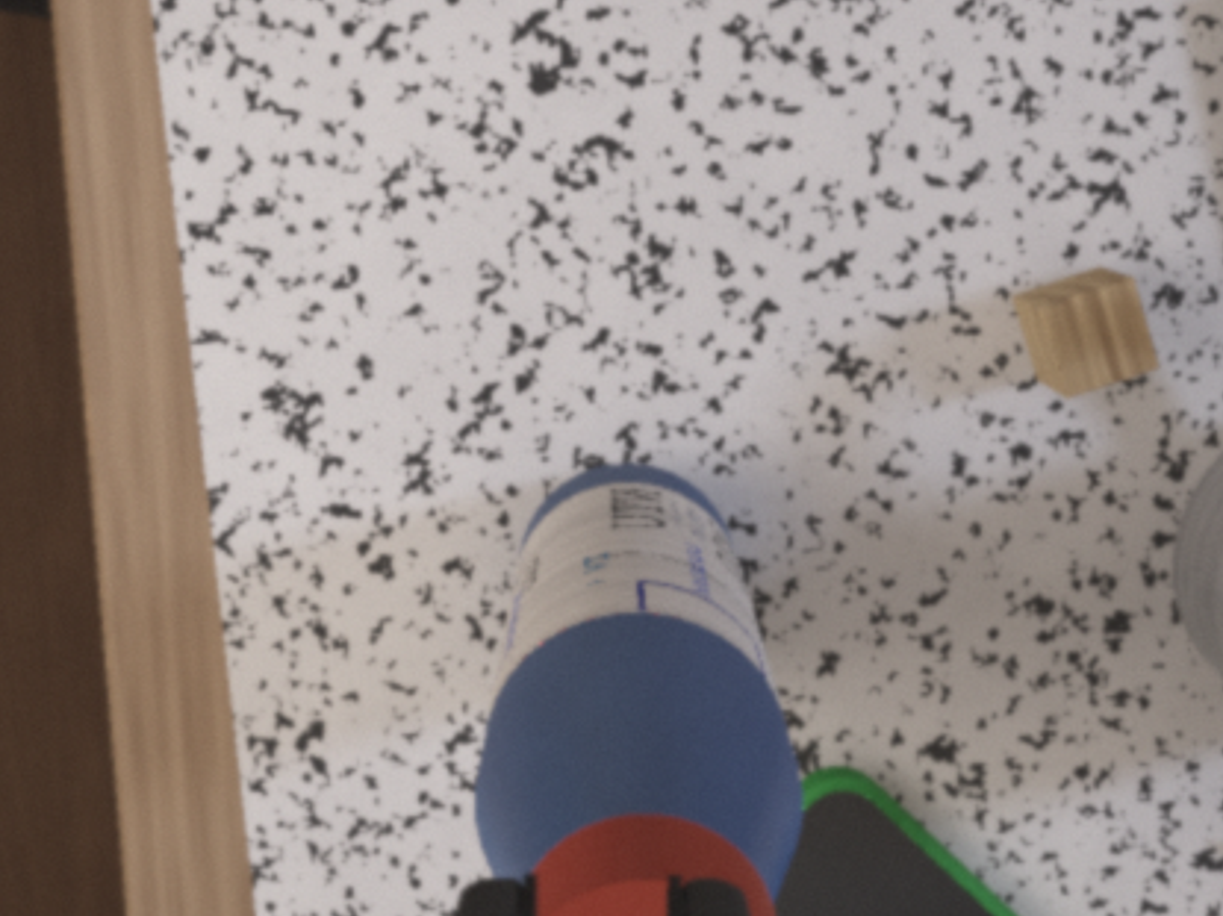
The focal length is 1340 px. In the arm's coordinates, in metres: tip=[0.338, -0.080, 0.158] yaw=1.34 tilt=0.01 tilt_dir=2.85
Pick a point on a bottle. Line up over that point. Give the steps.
Bottle: pixel (632, 740)
Spot straight below the gripper: (603, 446)
Error right in the image: about 0.004 m
Error up in the image: about -0.008 m
Image right, in the arm's axes = (cos(yaw), sin(yaw)) = (cos(1.34), sin(1.34)) = (0.229, 0.973)
Image up, in the arm's axes = (-sin(yaw), cos(yaw)) = (-0.973, 0.229)
Move = error right * image right + error up * image up = 0.004 * (0.229, 0.973) + (-0.008) * (-0.973, 0.229) = (0.009, 0.002) m
Target = tip + move = (0.338, -0.080) + (0.009, 0.002) = (0.347, -0.078) m
Distance to move = sqrt(0.009^2 + 0.002^2) = 0.009 m
Lined up before moving (within 0.02 m)? 0.009 < 0.02, so yes
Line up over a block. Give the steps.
Block: pixel (1085, 331)
Spot straight below the gripper: (603, 446)
Error right in the image: about 0.089 m
Error up in the image: about 0.027 m
Image right, in the arm's axes = (cos(yaw), sin(yaw)) = (cos(1.34), sin(1.34)) = (0.229, 0.973)
Image up, in the arm's axes = (-sin(yaw), cos(yaw)) = (-0.973, 0.229)
Move = error right * image right + error up * image up = 0.089 * (0.229, 0.973) + 0.027 * (-0.973, 0.229) = (-0.006, 0.093) m
Target = tip + move = (0.338, -0.080) + (-0.006, 0.093) = (0.332, 0.013) m
Distance to move = sqrt((-0.006)^2 + 0.093^2) = 0.093 m
Lined up before moving (within 0.02 m)? 0.093 >= 0.02, so no
